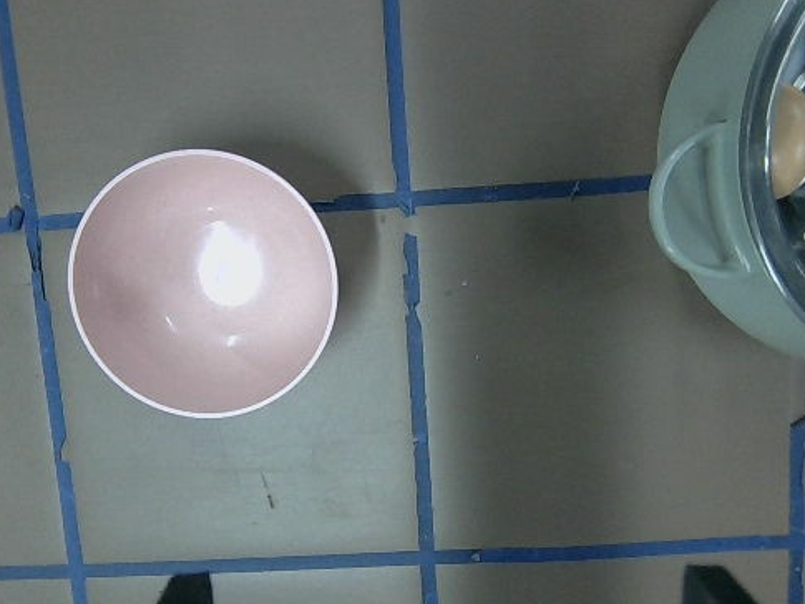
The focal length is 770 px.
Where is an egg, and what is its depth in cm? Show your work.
Pixel: (797, 121)
Edges: (795, 88), (795, 188)
Size in pixels = 188 − 88 = 100 px
Physical size ≈ 5.1 cm
Depth = focal length × physical size / size in pixels = 770 × 5.1 / 100 = 39.3 cm
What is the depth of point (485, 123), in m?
0.47
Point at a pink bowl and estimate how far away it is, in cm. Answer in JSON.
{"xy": [203, 277], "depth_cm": 48.0}
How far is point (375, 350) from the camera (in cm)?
49.3
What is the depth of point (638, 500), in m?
0.50
